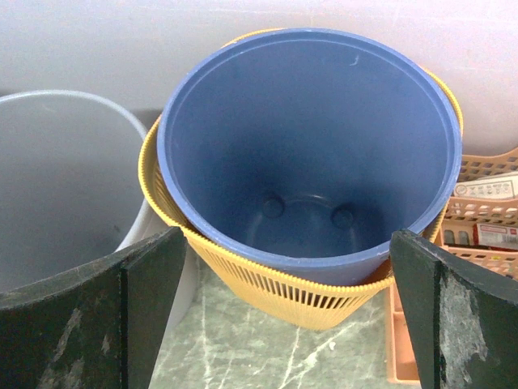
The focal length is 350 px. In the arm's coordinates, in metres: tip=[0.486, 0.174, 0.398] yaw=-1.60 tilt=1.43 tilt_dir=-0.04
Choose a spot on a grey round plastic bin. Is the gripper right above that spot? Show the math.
Grey round plastic bin: at (52, 208)
Going straight down, the gripper lands at: (290, 359)
Error right in the picture: about -0.314 m
Error up in the picture: about 0.163 m
Picture right, in the arm's axes = (cos(yaw), sin(yaw)) = (cos(-1.60), sin(-1.60)) = (-0.029, -1.000)
Picture up, in the arm's axes = (-sin(yaw), cos(yaw)) = (1.000, -0.029)
Move = error right * picture right + error up * picture up = -0.314 * (-0.029, -1.000) + 0.163 * (1.000, -0.029) = (0.172, 0.309) m
Target = tip + move = (0.486, 0.174) + (0.172, 0.309) = (0.658, 0.483) m
Length of the move = sqrt(0.172^2 + 0.309^2) = 0.354 m
Lined up (within 0.02 m)? 0.354 >= 0.02, so no
